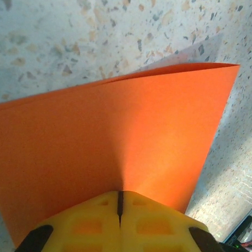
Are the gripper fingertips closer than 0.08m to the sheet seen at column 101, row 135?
Yes
